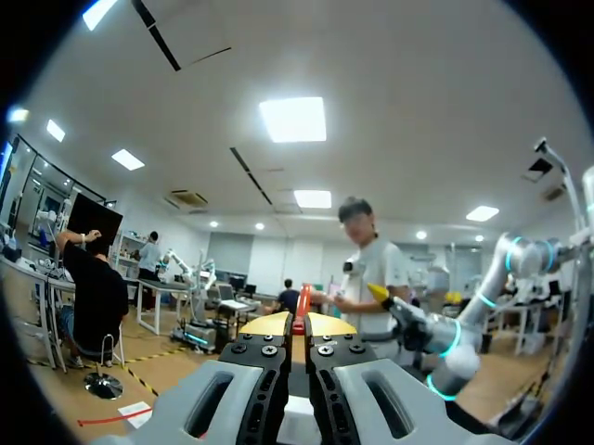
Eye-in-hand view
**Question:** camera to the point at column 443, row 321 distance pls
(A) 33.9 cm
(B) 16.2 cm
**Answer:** A

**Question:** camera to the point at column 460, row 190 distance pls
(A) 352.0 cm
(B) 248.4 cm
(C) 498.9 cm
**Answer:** B

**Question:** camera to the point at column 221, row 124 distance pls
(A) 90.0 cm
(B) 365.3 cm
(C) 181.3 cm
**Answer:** C

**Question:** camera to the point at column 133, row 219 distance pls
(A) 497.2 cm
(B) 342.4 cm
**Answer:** B

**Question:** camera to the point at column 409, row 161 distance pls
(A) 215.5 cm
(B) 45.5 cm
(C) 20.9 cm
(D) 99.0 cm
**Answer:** A

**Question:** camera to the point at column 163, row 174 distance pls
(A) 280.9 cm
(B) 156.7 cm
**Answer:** A

